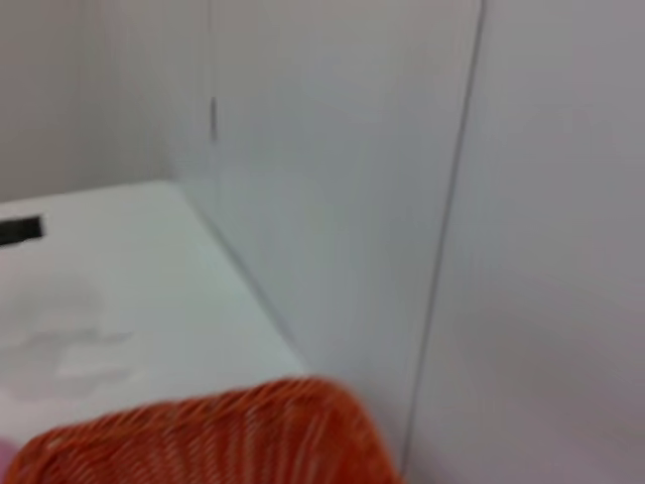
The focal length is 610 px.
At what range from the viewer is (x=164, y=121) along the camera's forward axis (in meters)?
0.771

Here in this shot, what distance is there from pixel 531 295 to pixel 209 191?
468mm

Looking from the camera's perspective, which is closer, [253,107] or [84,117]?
[253,107]

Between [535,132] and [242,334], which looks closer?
[535,132]

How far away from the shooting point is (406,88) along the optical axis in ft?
1.133

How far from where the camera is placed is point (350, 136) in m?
0.407

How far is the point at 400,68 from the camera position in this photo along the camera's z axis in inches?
13.69

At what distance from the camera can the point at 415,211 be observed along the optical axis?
0.357 metres

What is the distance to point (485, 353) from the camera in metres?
0.325

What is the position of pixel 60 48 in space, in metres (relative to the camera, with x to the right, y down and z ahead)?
(-0.419, -0.304, 0.963)

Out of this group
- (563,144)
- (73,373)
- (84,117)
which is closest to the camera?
(563,144)

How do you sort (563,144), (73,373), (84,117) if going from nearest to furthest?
(563,144) → (73,373) → (84,117)

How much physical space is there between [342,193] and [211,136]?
266mm

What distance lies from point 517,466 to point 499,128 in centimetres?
17.3

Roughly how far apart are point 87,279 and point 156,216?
0.144 m

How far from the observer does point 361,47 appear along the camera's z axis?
14.93 inches

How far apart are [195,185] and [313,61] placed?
0.335 metres

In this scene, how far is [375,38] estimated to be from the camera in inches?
14.42

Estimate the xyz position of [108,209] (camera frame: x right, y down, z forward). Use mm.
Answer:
(-273, -42, 758)

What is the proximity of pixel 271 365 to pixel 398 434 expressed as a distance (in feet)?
0.508

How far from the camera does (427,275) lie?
35.7cm

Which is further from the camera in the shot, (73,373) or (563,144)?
(73,373)

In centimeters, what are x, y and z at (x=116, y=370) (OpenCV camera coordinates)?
(-18.0, 10.7, 51.9)
